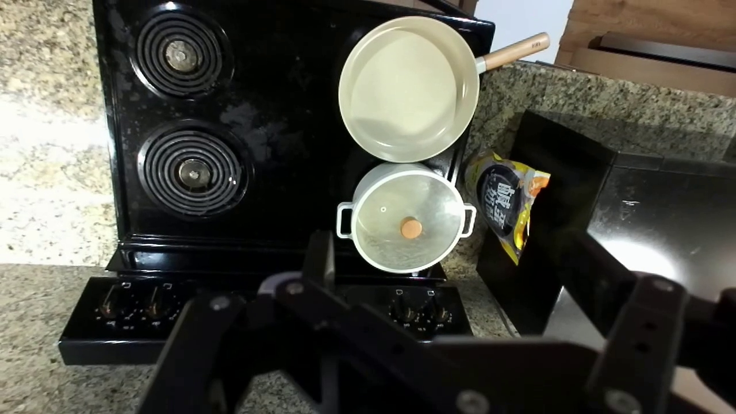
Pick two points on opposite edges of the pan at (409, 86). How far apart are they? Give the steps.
Actual span ~ 24.8 cm
Edges: (385, 23), (474, 111)
Span in pixels = sqrt((474 - 385)**2 + (111 - 23)**2) = 125 px
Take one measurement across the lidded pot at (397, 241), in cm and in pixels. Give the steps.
Actual span ~ 23.9 cm
Edges: (368, 261), (443, 176)
Span in pixels = sqrt((443 - 368)**2 + (261 - 176)**2) = 113 px
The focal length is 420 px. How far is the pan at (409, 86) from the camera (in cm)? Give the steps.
Distance from the camera = focal length * actual span / span in pixels = 420 * 24.8 / 125 = 83.3 cm
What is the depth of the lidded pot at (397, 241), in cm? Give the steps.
Distance from the camera = focal length * actual span / span in pixels = 420 * 23.9 / 113 = 88.8 cm
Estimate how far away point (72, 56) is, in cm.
80.4
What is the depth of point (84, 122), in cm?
85.7
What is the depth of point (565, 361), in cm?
9.1
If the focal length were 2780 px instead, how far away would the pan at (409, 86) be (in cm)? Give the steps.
Distance from the camera = focal length * actual span / span in pixels = 2780 * 24.8 / 125 = 551.6 cm
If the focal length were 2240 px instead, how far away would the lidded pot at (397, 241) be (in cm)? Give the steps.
Distance from the camera = focal length * actual span / span in pixels = 2240 * 23.9 / 113 = 473.8 cm
